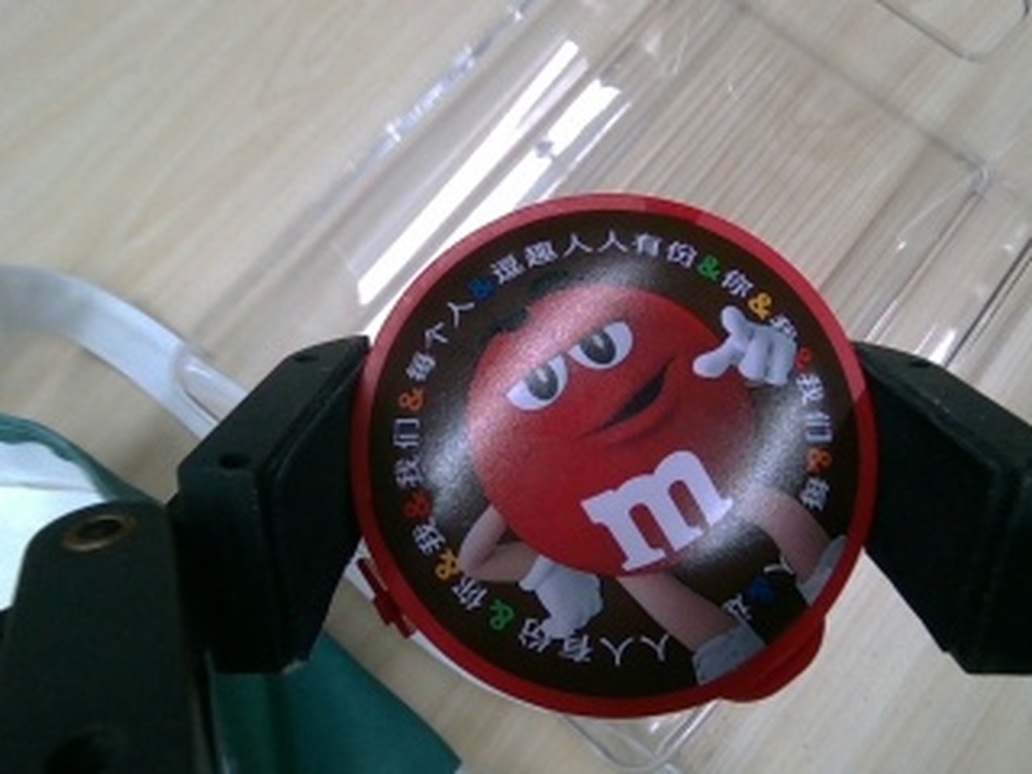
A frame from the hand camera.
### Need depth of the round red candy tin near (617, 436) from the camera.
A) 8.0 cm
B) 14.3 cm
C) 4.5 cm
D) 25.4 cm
A

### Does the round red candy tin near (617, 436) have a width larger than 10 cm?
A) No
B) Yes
A

